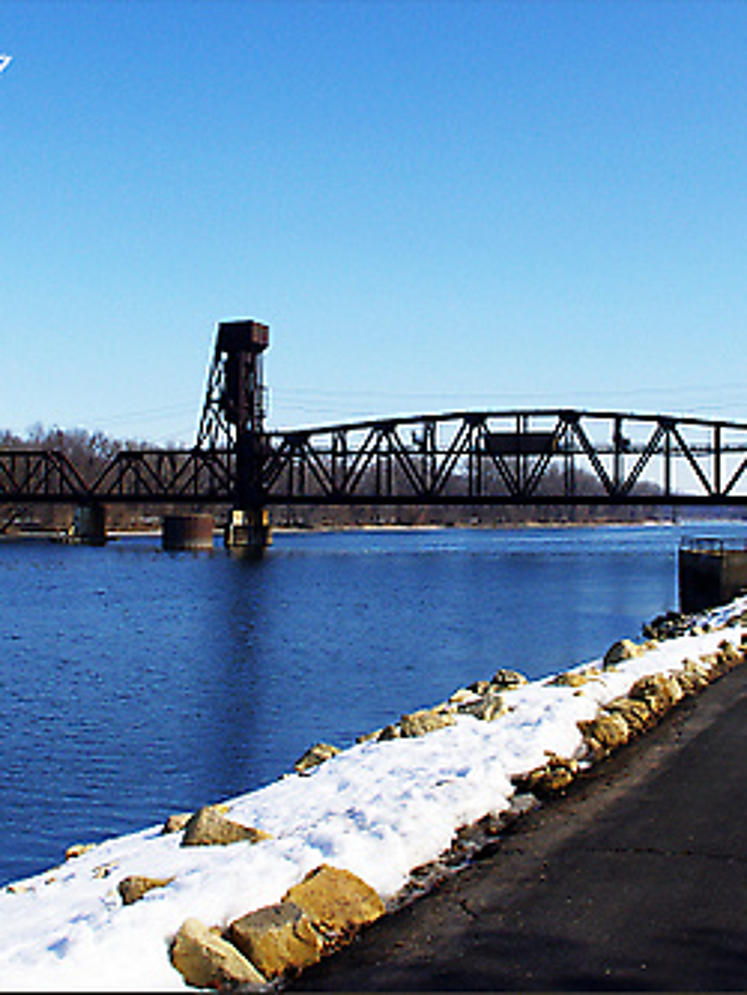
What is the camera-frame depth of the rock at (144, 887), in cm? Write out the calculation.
Edges: (121, 904), (171, 877)
Actual span across the line of sight ≈ 37.9 cm
Span in the image = sqrt((171 - 121)^2 + (904 - 877)^2) = 57 px
Focal length ≈ 1230 px
Distance = focal length * actual span / span in the image = 1230 * 37.9 / 57 = 817.8 cm
